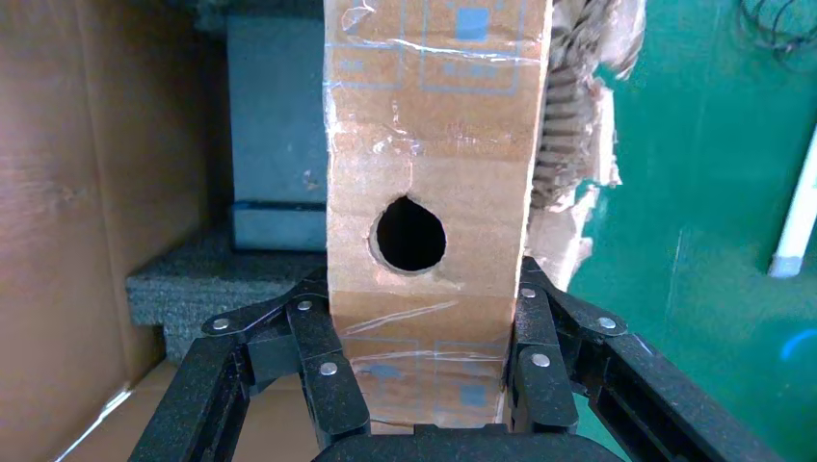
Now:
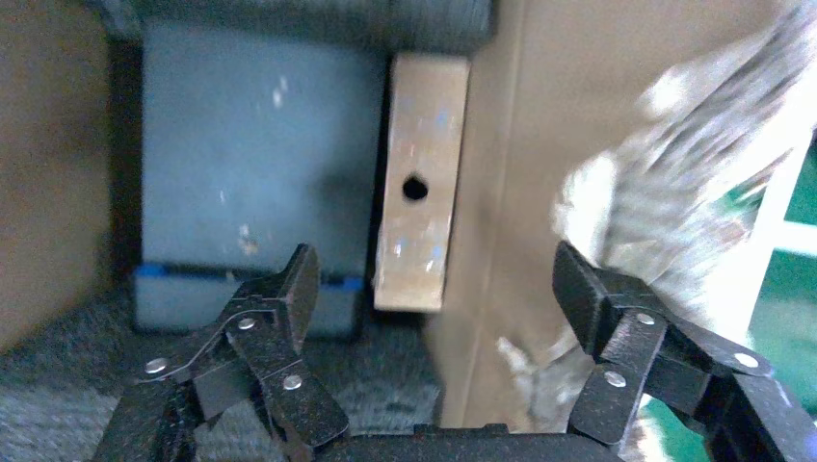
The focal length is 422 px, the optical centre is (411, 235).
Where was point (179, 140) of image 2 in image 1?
[256, 107]
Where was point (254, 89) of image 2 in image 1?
[308, 63]
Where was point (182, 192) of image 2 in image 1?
[260, 147]
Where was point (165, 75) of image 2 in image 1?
[243, 59]
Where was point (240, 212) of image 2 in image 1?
[303, 160]
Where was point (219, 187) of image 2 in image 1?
[286, 141]
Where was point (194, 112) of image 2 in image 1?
[265, 85]
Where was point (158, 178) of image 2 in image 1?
[243, 137]
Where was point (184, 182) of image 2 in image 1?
[261, 139]
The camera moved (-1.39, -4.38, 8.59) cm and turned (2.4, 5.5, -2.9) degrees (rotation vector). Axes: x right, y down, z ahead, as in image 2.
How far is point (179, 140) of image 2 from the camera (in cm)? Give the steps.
In image 1: (256, 107)
Lens distortion: small
With the camera's turn undone = (256, 107) rotated by (-2.4, -5.5, 2.9) degrees = (217, 112)
Parallax in x = 217 − 179 = 38 px
Pixels from centre = 217 − 411 = -194 px
Depth = (focal length × move right − pixels from centre × move ahead) / parallax = (422 × (-1.39) − (-194) × 8.59) / 38 = (-586.58 − (-1666.46)) / 38 = 1079.88 / 38 = 28.4 cm
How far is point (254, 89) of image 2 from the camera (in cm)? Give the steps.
In image 1: (308, 63)
Lens distortion: small
With the camera's turn undone = (308, 63) rotated by (-2.4, -5.5, 2.9) degrees = (275, 73)
Parallax in x = 275 − 254 = 21 px
Pixels from centre = 275 − 411 = -136 px
Depth = (focal length × move right − pixels from centre × move ahead) / parallax = (422 × (-1.39) − (-136) × 8.59) / 21 = (-586.58 − (-1168.24)) / 21 = 581.66 / 21 = 27.7 cm
